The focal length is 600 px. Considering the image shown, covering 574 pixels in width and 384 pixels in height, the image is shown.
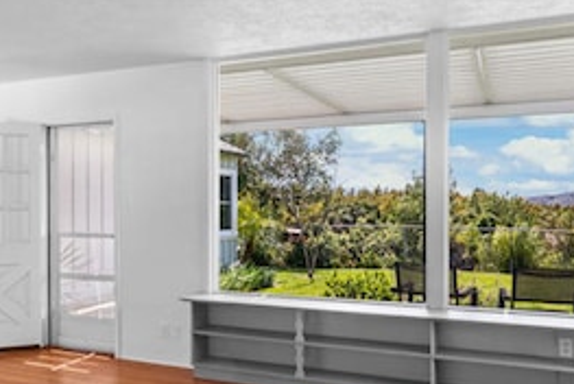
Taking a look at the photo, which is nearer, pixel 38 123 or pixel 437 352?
pixel 437 352

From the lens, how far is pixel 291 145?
5932 millimetres

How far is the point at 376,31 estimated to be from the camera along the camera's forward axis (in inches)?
169

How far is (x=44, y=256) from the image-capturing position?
581 cm

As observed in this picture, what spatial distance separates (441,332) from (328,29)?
228 cm

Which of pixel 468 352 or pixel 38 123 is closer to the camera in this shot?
pixel 468 352

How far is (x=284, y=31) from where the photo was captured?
4.29 m

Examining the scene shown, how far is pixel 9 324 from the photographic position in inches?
221

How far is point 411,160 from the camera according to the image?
542 centimetres

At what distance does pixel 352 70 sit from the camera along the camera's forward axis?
16.7 feet

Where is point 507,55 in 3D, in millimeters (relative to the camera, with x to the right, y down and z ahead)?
(1670, -1031, 4634)

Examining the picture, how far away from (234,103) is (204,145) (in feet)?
3.16

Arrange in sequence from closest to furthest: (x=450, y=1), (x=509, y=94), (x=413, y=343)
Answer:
(x=450, y=1)
(x=413, y=343)
(x=509, y=94)

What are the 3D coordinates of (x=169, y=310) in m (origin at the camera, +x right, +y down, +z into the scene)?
(-1.02, 1.03, 5.11)

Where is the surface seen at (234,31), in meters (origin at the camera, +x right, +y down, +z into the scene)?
(-0.38, -1.13, 4.25)

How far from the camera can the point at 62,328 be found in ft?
19.0

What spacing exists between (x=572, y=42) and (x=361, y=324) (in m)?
2.54

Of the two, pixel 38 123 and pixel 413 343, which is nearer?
pixel 413 343

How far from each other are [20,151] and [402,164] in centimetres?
366

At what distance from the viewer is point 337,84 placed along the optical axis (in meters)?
5.37

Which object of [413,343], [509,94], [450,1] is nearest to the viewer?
[450,1]

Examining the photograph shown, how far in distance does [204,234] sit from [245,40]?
162cm

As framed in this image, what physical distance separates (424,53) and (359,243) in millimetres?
1879
